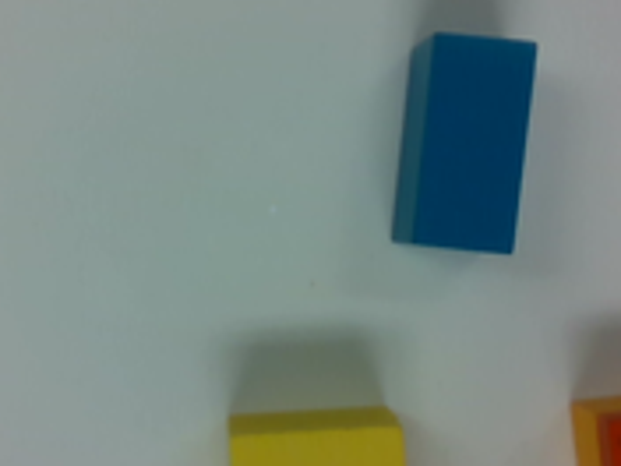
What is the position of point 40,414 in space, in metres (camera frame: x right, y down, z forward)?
(-0.083, 0.056, 0.326)

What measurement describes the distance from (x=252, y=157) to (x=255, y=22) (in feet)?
0.133

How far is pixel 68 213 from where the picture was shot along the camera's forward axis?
0.324 m

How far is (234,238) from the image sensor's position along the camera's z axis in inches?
12.98

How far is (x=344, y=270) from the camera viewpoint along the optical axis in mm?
334

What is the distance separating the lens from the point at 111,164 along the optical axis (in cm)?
32.5

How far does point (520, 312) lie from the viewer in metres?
0.339

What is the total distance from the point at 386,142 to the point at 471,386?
0.260ft

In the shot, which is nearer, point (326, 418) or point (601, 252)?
point (326, 418)

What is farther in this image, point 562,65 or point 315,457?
point 562,65

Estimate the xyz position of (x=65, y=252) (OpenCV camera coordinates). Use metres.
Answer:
(-0.075, 0.006, 0.325)

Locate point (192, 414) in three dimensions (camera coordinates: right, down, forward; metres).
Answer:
(-0.036, 0.056, 0.331)

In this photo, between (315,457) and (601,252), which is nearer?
(315,457)

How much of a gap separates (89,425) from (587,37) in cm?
19.2

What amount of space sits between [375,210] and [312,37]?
0.056 m

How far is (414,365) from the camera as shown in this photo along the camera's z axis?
13.27 inches

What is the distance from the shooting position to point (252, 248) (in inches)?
13.01

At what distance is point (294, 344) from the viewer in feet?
1.093

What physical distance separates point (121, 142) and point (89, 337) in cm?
6.0

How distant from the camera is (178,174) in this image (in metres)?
0.327

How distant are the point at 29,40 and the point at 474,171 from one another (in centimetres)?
13.7
